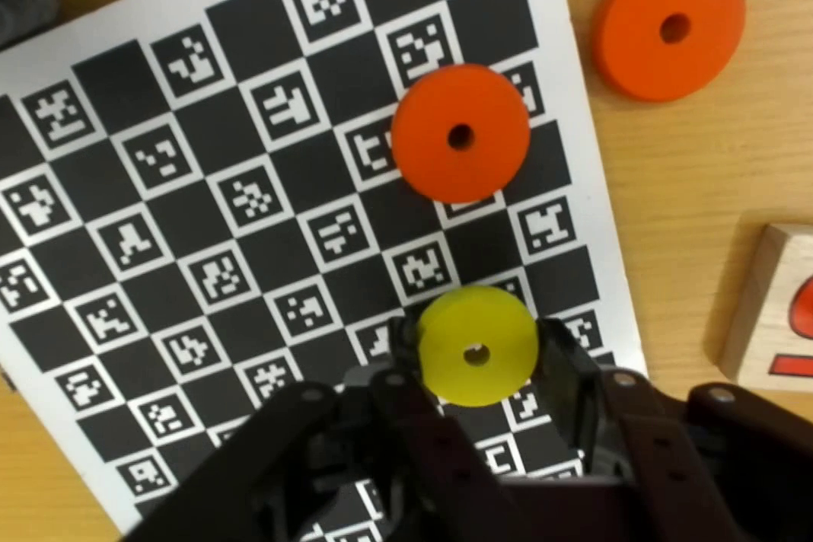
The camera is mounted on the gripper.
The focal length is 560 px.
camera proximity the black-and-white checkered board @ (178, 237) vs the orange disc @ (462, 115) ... orange disc
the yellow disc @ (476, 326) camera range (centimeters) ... 15.9
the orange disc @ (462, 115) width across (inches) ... 1.4
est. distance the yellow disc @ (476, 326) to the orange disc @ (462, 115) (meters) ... 0.058
